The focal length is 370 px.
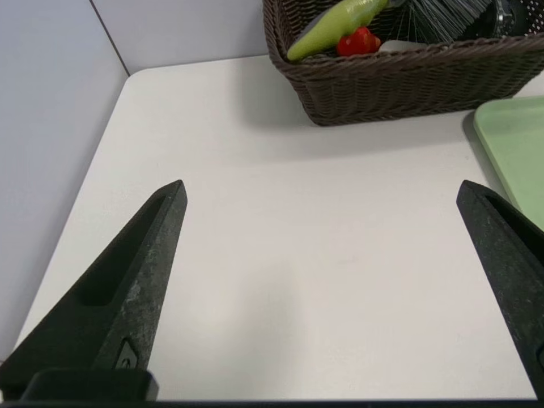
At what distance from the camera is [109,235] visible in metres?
0.363

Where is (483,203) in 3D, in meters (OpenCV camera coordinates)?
(0.061, 0.000, 0.103)

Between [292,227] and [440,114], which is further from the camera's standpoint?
[440,114]

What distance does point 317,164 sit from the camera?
37.8cm

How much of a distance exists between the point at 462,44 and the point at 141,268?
32.9 centimetres

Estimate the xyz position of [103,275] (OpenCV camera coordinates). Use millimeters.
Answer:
(-37, 16, 82)

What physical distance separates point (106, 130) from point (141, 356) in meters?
0.438

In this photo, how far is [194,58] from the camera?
528mm

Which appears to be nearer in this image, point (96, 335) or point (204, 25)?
point (96, 335)

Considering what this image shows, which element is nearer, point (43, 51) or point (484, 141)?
point (484, 141)

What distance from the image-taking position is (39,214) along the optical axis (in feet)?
1.192

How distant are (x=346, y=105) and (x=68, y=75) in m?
0.311

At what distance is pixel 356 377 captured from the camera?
253mm

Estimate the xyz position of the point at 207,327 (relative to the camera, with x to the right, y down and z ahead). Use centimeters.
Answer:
(-5.1, 9.8, 29.2)

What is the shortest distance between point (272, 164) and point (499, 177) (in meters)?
0.219

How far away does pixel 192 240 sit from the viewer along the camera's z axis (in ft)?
1.129

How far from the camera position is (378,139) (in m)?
0.387

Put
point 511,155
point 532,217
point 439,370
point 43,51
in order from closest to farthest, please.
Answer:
point 439,370 < point 532,217 < point 511,155 < point 43,51

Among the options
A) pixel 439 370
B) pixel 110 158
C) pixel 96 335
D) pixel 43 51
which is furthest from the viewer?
pixel 110 158

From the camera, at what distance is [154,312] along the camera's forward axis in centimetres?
9.3

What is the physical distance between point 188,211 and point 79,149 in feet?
0.557

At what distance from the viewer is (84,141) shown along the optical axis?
44.1 cm

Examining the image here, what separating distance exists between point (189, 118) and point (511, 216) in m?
0.411
